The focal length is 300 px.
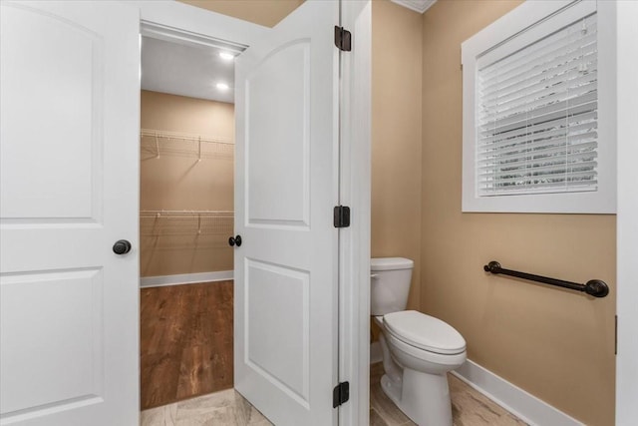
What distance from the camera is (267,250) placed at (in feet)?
5.04

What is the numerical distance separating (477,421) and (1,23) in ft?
9.08

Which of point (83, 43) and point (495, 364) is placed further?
point (495, 364)

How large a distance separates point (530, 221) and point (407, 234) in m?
0.80

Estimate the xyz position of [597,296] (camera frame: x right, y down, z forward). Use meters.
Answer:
(1.20, 0.36, 1.30)

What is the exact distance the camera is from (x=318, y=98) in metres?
1.28

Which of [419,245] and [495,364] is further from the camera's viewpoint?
[419,245]

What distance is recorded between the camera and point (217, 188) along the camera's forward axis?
438 cm

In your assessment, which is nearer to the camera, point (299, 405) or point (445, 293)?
point (299, 405)

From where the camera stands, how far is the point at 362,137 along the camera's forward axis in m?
1.27

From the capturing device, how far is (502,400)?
1.69 meters

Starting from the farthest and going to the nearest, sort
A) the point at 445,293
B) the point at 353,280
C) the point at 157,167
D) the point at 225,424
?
the point at 157,167 → the point at 445,293 → the point at 225,424 → the point at 353,280

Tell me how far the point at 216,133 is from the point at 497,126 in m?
3.67

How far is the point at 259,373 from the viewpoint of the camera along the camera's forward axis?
1.61 metres

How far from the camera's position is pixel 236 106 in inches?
69.8

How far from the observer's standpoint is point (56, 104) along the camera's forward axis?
1.27 meters

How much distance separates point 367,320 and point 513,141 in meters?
1.27

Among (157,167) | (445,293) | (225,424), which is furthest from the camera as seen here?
(157,167)

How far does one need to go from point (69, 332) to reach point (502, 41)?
2600 millimetres

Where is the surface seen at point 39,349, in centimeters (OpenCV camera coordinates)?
(-116, 57, 125)

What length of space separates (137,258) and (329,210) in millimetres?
929

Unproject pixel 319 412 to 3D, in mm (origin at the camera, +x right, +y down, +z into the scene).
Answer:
(2, 844, 1277)

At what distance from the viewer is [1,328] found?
1.20 metres
